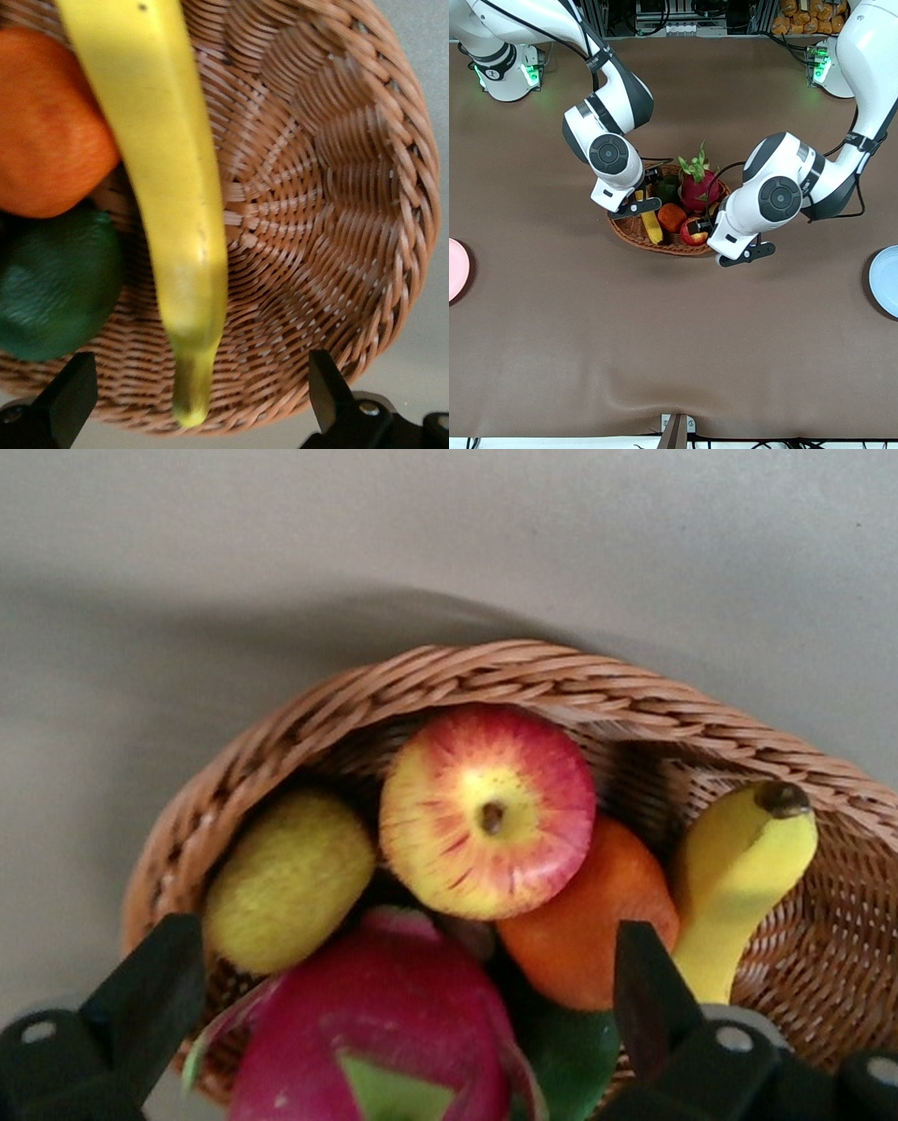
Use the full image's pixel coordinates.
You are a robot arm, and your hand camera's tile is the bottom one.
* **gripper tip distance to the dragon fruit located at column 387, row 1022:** 2.8 in
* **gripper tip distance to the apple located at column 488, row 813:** 2.4 in
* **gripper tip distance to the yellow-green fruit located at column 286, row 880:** 2.9 in
